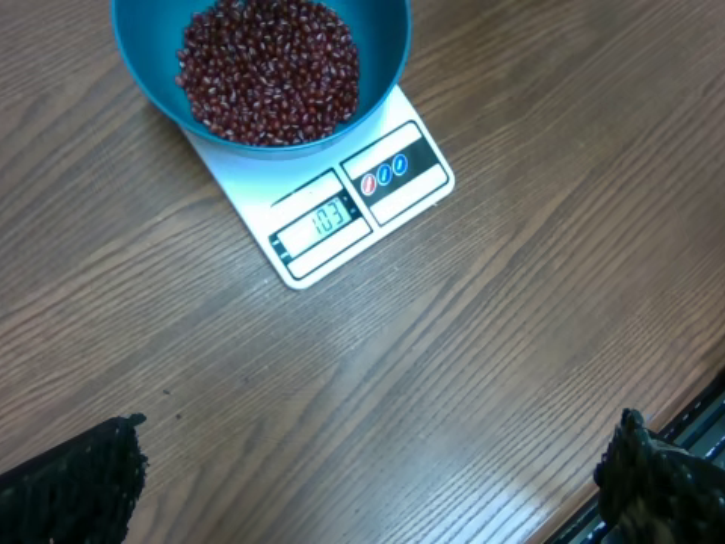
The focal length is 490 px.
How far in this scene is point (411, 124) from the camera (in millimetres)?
372

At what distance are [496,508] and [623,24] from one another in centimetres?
43.1

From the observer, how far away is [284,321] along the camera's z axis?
36.3 centimetres

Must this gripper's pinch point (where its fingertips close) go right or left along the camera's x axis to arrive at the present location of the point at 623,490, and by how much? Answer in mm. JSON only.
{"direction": "right", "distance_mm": 48}

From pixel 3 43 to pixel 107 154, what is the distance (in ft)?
0.361

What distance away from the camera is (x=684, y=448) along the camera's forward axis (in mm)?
374

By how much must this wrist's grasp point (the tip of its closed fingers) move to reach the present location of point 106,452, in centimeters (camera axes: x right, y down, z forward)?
(-4.8, -0.2, -0.8)

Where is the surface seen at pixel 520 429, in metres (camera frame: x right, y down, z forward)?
(0.123, 0.123, 0.376)

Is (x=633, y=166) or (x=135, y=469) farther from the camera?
(x=633, y=166)

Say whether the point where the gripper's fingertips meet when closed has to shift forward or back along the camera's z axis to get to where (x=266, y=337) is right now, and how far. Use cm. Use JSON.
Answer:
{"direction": "forward", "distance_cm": 26.5}

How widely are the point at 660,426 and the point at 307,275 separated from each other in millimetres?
313

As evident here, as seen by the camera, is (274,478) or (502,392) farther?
(502,392)

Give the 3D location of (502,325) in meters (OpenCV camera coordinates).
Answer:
(0.111, 0.042, 0.384)

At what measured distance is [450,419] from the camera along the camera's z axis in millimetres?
370

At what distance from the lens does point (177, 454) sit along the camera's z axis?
34.3 centimetres

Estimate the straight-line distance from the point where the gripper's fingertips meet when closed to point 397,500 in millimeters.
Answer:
296

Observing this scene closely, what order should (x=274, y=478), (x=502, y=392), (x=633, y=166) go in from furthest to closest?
(x=633, y=166), (x=502, y=392), (x=274, y=478)

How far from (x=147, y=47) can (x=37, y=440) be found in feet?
0.868

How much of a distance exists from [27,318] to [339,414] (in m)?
0.224

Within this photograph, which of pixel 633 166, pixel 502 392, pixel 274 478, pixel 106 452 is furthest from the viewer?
pixel 633 166

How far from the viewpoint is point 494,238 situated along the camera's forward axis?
392 mm

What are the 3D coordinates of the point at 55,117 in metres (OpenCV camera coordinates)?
(-0.222, -0.112, 0.360)

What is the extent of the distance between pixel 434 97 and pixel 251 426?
0.958ft

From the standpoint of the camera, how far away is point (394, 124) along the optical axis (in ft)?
1.212

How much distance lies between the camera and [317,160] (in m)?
0.358

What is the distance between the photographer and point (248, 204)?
0.351m

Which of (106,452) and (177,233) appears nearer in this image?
(106,452)
